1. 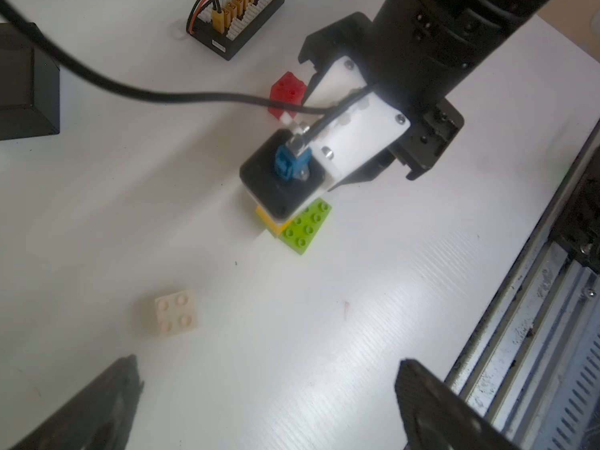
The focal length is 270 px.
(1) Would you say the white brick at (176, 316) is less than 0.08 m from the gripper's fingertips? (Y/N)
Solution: N
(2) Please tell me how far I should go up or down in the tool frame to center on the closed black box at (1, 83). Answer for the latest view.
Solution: 0.082 m up
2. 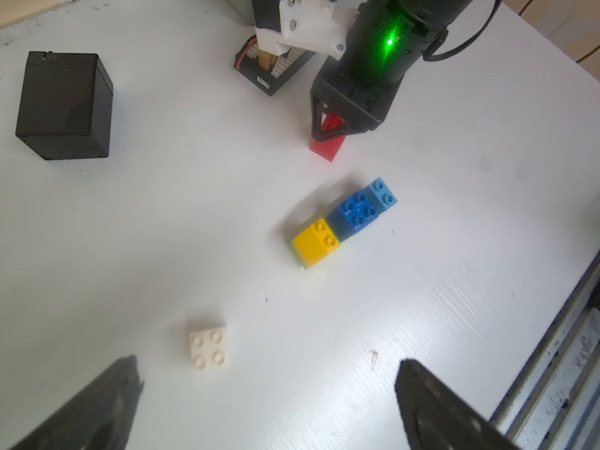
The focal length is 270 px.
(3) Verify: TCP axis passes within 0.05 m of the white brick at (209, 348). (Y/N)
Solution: N
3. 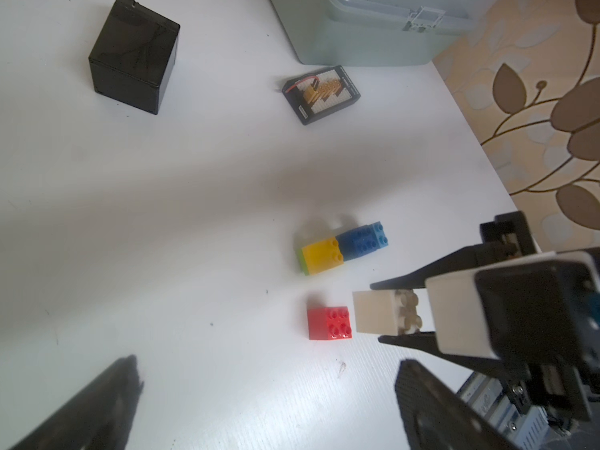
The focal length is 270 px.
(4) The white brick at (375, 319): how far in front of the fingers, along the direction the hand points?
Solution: 0.095 m
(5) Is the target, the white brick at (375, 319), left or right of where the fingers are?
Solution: right
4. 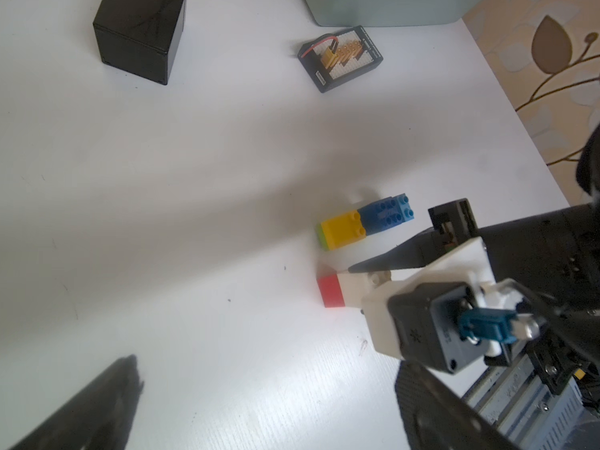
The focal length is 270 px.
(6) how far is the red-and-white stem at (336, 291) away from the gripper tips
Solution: 0.208 m
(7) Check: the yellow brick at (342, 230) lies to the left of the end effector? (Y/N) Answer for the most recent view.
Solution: N
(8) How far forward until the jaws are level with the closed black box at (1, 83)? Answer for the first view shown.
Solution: 0.219 m
